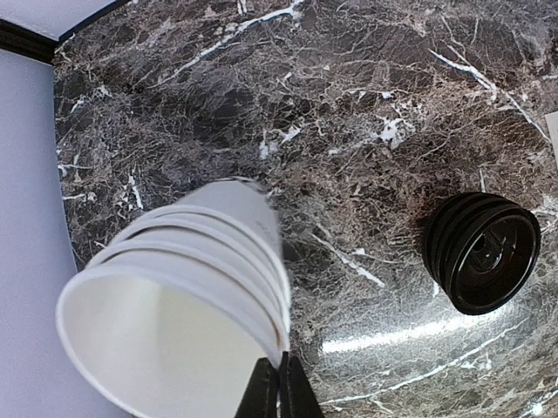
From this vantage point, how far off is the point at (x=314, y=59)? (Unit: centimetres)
Roughly 25.4 cm.
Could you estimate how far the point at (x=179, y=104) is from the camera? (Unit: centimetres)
Roughly 28.5 cm.
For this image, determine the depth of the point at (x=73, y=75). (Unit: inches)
Roughly 12.3 in.
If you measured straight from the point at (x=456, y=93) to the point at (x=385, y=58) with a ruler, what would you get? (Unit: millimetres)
Roughly 75 mm.
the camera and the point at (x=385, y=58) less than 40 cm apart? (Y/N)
Y.
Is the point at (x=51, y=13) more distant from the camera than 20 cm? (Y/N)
Y.
